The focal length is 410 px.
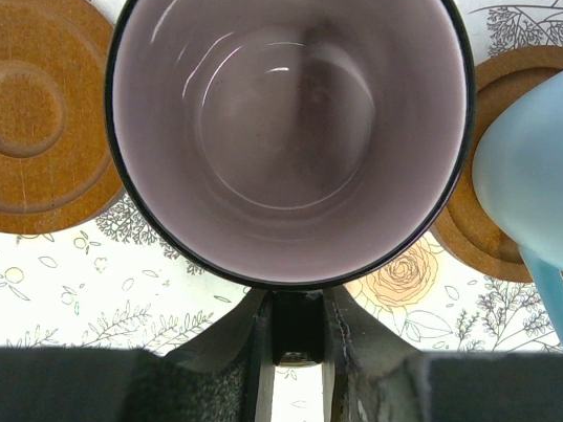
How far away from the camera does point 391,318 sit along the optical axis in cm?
20.4

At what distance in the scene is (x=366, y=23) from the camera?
4.70 inches

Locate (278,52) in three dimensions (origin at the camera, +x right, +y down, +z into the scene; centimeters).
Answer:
(-0.1, -5.3, 14.0)

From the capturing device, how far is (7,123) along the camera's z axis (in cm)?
18.7

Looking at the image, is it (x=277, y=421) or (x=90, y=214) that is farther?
(x=277, y=421)

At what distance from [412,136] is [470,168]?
8.3 cm

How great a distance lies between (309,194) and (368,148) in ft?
0.086

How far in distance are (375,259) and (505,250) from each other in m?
0.120

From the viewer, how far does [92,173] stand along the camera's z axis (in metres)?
0.184

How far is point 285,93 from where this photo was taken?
5.75 inches

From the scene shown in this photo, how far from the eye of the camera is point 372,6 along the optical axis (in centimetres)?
11.2

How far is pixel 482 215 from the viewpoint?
0.189m

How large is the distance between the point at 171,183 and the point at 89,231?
10.3 cm

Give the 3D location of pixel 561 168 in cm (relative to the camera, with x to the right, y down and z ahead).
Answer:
(7.8, -1.2, 11.0)

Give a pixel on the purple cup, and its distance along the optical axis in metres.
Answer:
(286, 120), 0.148 metres

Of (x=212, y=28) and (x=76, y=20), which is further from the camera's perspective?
(x=76, y=20)

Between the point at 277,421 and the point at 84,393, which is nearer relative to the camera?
the point at 84,393

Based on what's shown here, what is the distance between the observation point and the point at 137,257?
199 mm
